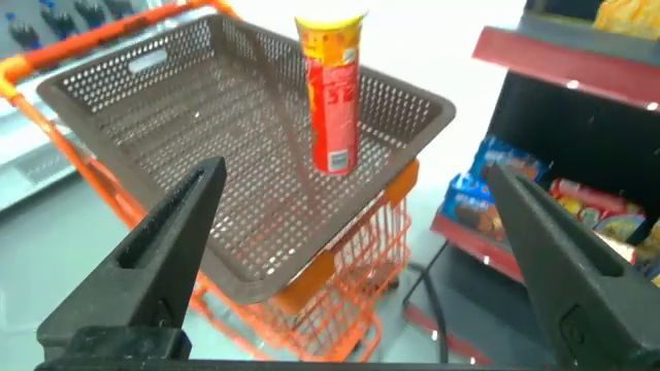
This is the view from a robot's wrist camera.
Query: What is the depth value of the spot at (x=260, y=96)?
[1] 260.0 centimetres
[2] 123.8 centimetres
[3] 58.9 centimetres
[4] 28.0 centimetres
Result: [3] 58.9 centimetres
